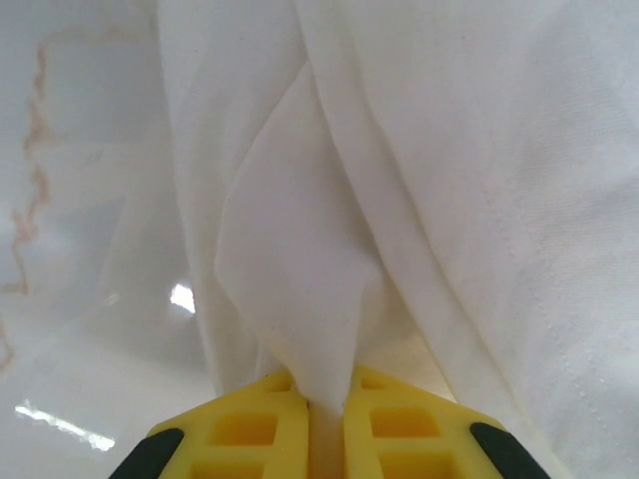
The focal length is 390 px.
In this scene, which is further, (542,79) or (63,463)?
(63,463)

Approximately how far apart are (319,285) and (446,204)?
32 mm

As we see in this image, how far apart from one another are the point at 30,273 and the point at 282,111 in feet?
0.241

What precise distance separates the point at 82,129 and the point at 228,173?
0.036 m

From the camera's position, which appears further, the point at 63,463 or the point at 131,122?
the point at 63,463

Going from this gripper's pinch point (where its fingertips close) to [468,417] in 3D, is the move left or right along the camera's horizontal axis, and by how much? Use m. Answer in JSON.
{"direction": "right", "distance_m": 0.023}

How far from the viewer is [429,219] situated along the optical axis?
8.3cm

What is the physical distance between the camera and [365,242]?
8.4cm

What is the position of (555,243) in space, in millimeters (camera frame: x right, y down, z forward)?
(50, 1, 83)

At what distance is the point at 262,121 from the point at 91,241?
5.1 centimetres

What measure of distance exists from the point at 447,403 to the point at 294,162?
5.5 cm

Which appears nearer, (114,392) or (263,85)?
(263,85)

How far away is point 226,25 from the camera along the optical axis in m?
0.078

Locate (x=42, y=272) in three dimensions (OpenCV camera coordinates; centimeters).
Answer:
(-6.8, 0.8, 9.5)

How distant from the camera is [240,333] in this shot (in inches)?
3.61

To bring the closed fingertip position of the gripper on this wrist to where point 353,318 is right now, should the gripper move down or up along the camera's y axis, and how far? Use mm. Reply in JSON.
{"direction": "up", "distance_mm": 18}

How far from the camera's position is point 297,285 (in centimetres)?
8.0

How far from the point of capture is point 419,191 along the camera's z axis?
8.2 centimetres

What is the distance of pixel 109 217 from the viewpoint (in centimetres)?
9.1

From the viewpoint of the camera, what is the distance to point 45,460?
0.108 m

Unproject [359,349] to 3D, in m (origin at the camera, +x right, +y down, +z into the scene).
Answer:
(0.009, 0.025, 0.089)

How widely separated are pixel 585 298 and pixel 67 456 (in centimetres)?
13.8

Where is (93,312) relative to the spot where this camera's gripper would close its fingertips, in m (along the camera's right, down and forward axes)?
(-0.058, -0.016, 0.004)

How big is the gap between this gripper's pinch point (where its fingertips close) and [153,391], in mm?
46

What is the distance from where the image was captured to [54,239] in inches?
3.66
